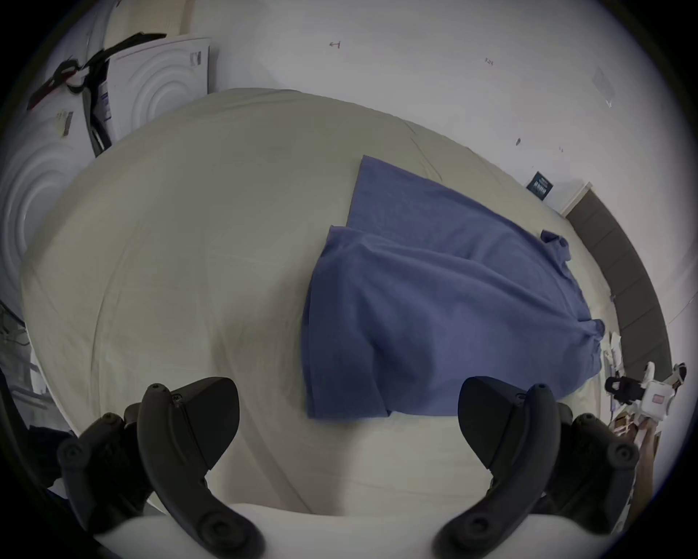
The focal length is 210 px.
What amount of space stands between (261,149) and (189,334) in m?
0.197

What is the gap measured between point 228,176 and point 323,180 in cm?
9.3

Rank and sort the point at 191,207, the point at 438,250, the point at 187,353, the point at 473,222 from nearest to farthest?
1. the point at 187,353
2. the point at 191,207
3. the point at 438,250
4. the point at 473,222

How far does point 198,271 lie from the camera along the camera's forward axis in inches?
4.52

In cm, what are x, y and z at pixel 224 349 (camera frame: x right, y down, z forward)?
(-7.2, 4.0, 10.1)

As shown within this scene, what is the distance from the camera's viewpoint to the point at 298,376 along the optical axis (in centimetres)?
10.7

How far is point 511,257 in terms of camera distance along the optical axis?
0.711ft

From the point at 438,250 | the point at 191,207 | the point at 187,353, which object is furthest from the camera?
the point at 438,250

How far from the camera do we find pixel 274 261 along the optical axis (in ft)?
0.438

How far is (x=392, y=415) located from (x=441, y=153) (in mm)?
403

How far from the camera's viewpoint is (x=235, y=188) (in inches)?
5.99

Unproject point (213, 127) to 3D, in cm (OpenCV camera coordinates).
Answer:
(-18.4, -20.8, 18.9)

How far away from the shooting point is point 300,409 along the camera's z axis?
99 mm

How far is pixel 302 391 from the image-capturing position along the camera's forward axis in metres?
0.104

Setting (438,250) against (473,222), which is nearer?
(438,250)

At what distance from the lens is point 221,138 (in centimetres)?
18.0

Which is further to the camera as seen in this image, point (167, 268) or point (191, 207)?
point (191, 207)

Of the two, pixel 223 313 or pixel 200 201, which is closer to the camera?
pixel 223 313

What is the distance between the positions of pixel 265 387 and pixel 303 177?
0.175 m

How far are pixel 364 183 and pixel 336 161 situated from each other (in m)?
0.044

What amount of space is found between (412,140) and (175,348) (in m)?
0.417

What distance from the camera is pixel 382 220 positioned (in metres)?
0.177

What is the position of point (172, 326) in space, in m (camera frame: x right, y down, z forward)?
(-0.109, 0.029, 0.095)
